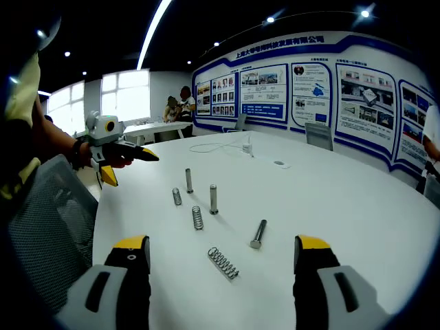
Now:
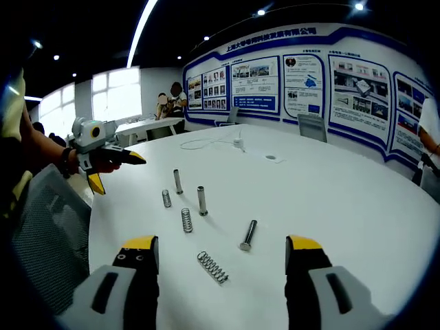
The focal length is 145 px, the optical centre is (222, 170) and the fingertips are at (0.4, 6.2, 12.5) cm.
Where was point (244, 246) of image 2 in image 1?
[254, 244]
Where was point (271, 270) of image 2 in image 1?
[280, 269]
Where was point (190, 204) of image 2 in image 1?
[200, 203]
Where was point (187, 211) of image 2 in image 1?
[198, 209]
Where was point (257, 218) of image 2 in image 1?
[266, 218]
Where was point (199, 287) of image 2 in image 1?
[209, 283]
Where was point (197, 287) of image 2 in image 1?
[207, 282]
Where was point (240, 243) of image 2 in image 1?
[251, 240]
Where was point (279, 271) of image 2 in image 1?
[287, 270]
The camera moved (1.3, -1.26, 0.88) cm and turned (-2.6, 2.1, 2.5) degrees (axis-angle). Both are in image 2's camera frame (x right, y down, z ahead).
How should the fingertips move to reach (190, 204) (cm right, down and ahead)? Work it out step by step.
In image 1: (200, 203)
Lens distortion: small
Without the rotation = (200, 203) rotated by (2.6, -2.1, -2.5) degrees = (196, 197)
Shift in y = 197 - 204 = -7 px, too small to triangulate
Estimated depth ~ 29.0 cm
Right of the camera ~ -6.7 cm
Down from the camera ~ 7.2 cm
From the fingertips = (right, down, depth) - fingertips = (-6.7, 7.2, 29.0) - (0.4, 6.2, 12.5) = (-7.1, 1.0, 16.5) cm
Would the fingertips close on that exact spot? no
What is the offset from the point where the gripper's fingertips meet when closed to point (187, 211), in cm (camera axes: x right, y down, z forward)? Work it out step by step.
In image 1: (198, 209)
Lens distortion: small
Without the rotation = (198, 209) rotated by (2.6, -2.1, -2.5) degrees = (194, 203)
Shift in y = 203 - 211 = -8 px, too small to triangulate
Estimated depth ~ 25.7 cm
Right of the camera ~ -6.6 cm
Down from the camera ~ 7.7 cm
From the fingertips = (right, down, depth) - fingertips = (-6.6, 7.7, 25.7) - (0.4, 6.2, 12.5) = (-7.0, 1.5, 13.2) cm
Would the fingertips close on that exact spot? no
